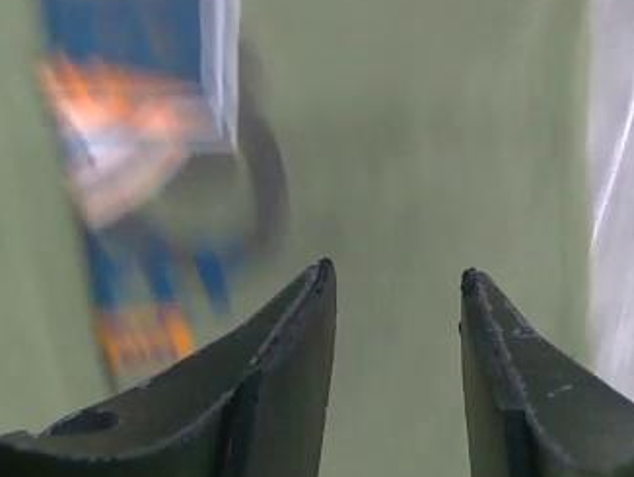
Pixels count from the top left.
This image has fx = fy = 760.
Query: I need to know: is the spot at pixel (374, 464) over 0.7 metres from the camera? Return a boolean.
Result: false
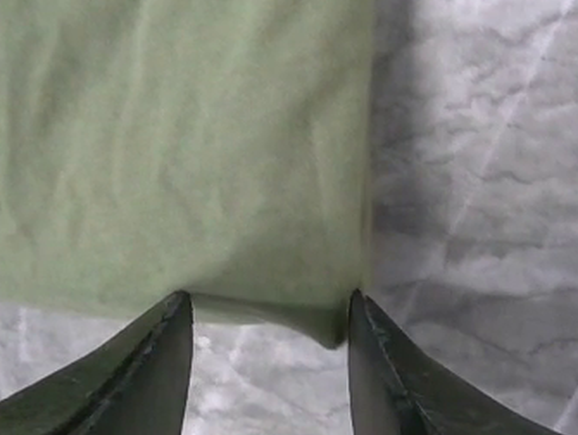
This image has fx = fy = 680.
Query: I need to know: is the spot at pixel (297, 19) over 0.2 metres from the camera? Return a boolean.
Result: false
